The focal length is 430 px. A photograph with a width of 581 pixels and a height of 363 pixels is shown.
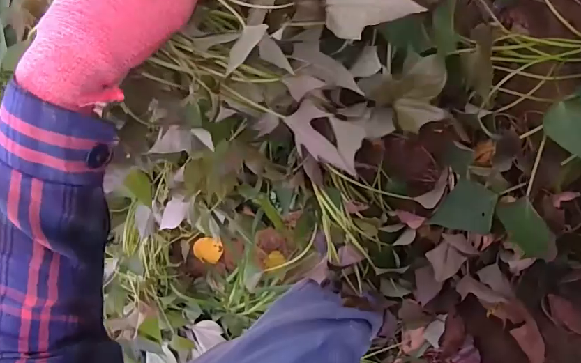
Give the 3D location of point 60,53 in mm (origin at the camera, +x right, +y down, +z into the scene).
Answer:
(-119, -67, 194)

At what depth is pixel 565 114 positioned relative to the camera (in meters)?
0.29

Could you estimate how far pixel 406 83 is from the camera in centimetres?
30.7

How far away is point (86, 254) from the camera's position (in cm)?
24.8

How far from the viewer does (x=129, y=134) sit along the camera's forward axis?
39.7 cm

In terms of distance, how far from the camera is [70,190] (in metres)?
0.22

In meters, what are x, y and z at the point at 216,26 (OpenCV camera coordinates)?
(-0.052, -0.107, 0.280)

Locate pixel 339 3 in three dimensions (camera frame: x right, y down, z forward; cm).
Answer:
(3.4, -12.7, 28.7)

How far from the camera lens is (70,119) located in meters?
0.20

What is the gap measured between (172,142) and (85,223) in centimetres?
25.2

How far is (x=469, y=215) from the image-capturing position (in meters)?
0.46

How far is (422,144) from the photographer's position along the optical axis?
492 mm

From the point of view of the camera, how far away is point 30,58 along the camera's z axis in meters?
0.20
